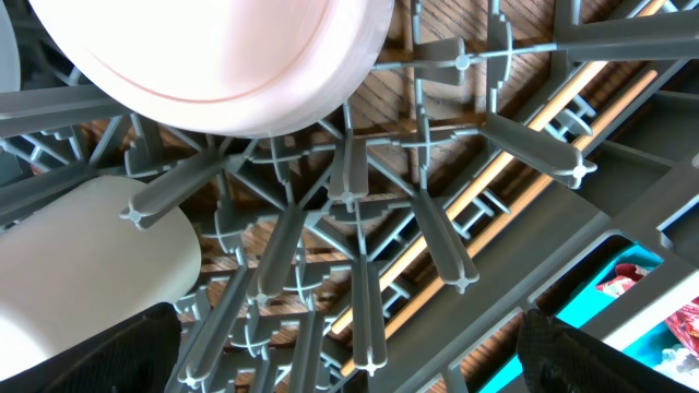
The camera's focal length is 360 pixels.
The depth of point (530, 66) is 7 inches.
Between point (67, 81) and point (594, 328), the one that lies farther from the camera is point (67, 81).
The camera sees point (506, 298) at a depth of 7 inches.
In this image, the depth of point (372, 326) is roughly 6 inches.
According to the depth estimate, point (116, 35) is 4 inches from the camera.
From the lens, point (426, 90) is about 8 inches away.
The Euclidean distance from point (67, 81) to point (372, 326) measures 8 inches.
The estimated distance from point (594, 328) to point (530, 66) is 5 inches.
